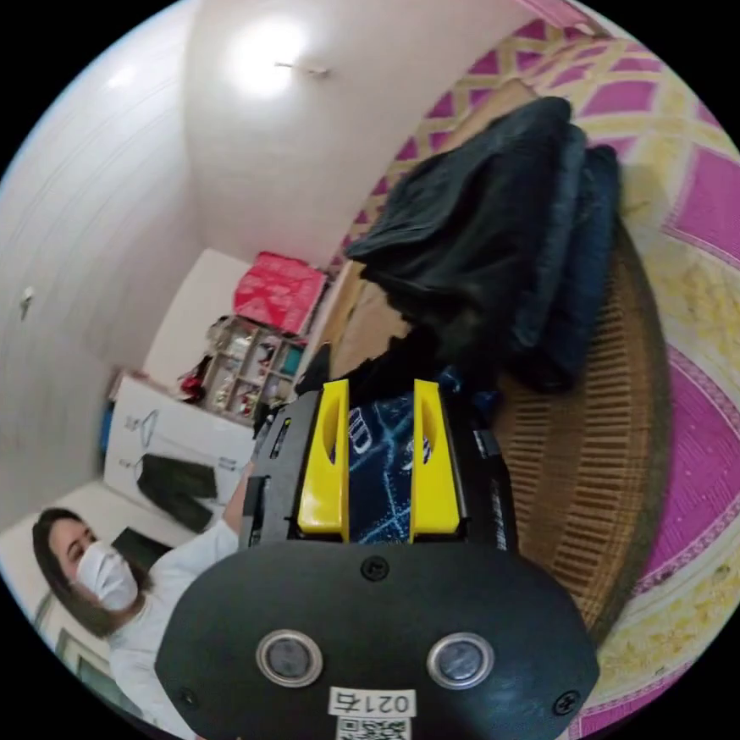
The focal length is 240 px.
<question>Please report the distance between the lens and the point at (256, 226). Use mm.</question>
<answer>Around 2356 millimetres.</answer>
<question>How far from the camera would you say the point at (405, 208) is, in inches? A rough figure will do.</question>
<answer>Around 14 inches.</answer>
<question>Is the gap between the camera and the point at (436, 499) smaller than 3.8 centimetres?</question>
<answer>No.</answer>
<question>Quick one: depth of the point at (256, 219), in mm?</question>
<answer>Around 2246 millimetres.</answer>
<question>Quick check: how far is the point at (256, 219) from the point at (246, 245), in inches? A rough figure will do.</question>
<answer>Around 24 inches.</answer>
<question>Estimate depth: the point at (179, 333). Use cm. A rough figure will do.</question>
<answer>Around 258 centimetres.</answer>
